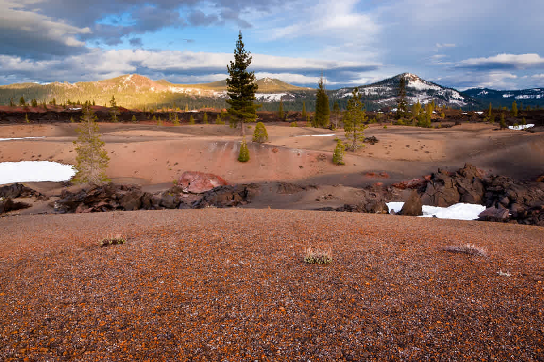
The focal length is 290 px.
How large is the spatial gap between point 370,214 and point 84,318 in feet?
37.7

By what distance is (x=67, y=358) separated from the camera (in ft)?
11.8

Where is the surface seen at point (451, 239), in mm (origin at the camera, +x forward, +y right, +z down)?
(8453, 5252, 1720)

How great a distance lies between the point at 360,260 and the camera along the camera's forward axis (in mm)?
6555

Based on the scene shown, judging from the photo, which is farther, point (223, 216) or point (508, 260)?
point (223, 216)

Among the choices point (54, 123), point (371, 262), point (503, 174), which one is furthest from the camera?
point (54, 123)

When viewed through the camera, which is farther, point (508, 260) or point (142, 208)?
point (142, 208)

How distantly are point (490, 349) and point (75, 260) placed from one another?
7.94m

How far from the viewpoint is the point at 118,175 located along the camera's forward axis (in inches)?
1251

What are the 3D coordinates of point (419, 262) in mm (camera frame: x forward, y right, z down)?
(6457, 3299, 1825)

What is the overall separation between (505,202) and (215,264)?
1799cm

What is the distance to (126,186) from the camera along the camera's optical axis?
2459 cm

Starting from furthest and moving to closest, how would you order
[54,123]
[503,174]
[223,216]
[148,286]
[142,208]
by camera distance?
[54,123] > [503,174] > [142,208] > [223,216] > [148,286]

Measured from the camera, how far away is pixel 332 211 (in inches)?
555

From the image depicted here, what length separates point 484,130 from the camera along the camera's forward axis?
189 feet

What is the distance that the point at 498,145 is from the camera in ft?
128

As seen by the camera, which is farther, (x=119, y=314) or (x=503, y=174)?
(x=503, y=174)

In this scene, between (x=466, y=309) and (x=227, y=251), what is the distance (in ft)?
16.1

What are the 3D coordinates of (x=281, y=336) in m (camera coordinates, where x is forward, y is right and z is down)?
(3.99, 0.13, 2.14)

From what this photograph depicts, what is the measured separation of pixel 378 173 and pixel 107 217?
26258 millimetres

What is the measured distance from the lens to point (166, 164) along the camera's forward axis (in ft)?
111

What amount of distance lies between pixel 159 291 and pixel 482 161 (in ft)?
136

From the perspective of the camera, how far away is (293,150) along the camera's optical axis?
3622cm
